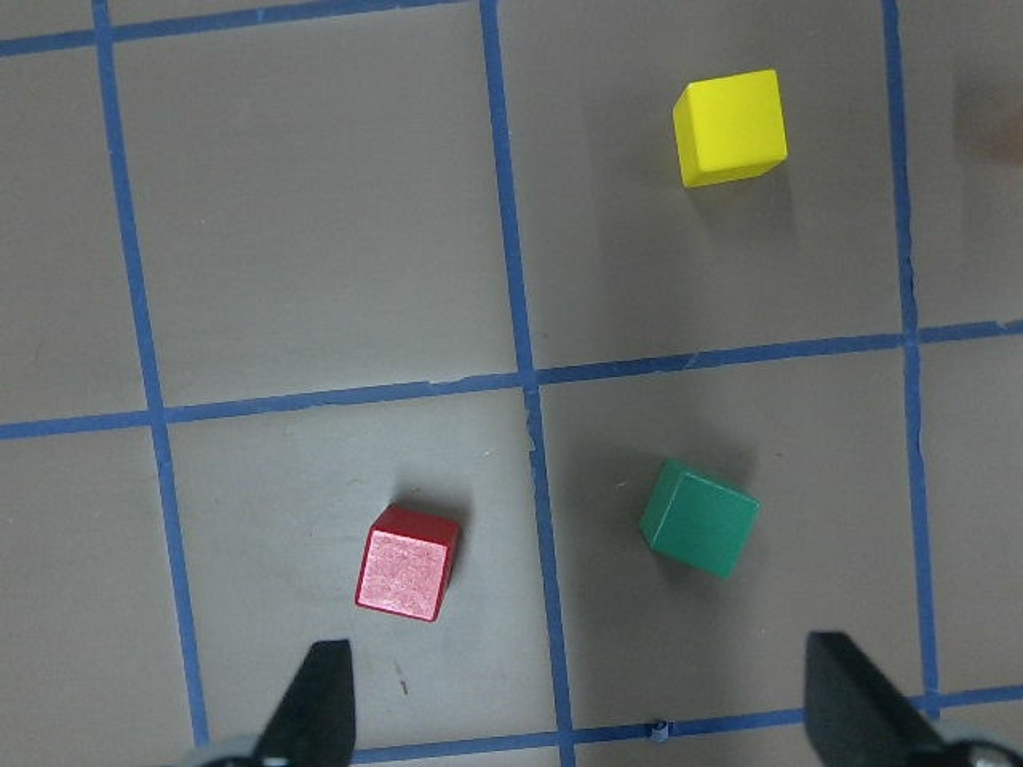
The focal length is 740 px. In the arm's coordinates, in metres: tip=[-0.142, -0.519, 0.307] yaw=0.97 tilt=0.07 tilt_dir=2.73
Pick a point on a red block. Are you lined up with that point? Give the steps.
Red block: pixel (409, 544)
Spot straight below the gripper: (546, 452)
Error right in the picture ≈ -0.080 m
Error up in the picture ≈ -0.045 m
Picture right, in the arm's axes = (cos(yaw), sin(yaw)) = (cos(0.97), sin(0.97)) = (0.565, 0.825)
Picture up, in the arm's axes = (-sin(yaw), cos(yaw)) = (-0.825, 0.565)
Move = error right × picture right + error up × picture up = -0.080 × (0.565, 0.825) + (-0.045) × (-0.825, 0.565) = (-0.008, -0.091) m
New position = tip + move = (-0.142, -0.519) + (-0.008, -0.091) = (-0.150, -0.610) m
Distance to move = √((-0.008)² + (-0.091)²) = 0.091 m
Lined up (within 0.02 m)? 0.091 ≥ 0.02, so no
